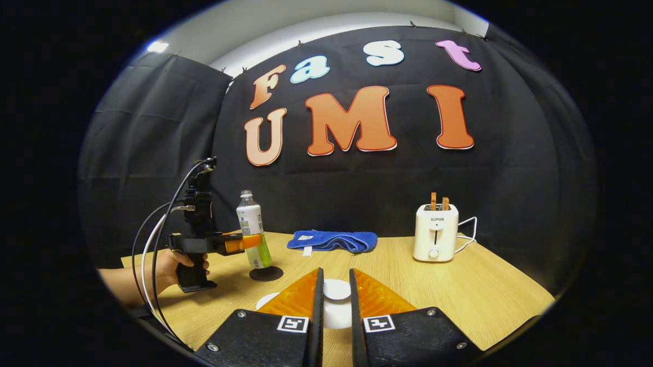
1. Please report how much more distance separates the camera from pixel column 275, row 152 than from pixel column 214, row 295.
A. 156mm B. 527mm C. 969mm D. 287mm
B.
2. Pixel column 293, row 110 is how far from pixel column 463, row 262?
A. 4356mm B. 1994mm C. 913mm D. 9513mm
C.
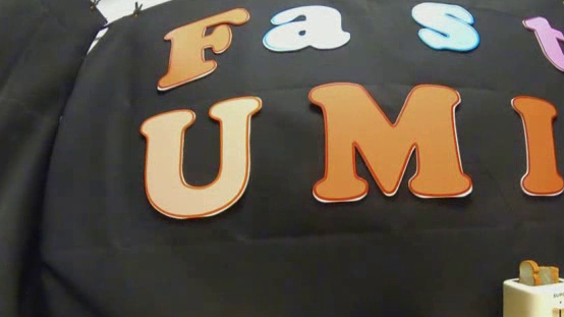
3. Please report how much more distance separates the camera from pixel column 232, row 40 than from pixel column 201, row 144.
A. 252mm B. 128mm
B.
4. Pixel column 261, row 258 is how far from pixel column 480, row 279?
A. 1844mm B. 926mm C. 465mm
C.
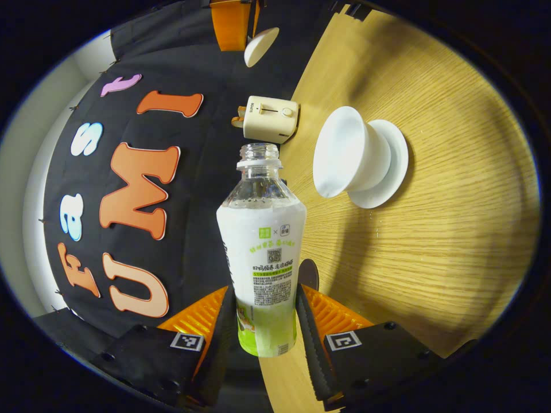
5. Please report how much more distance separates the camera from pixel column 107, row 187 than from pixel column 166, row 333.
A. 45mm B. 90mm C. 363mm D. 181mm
C.
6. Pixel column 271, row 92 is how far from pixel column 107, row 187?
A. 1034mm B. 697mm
B.
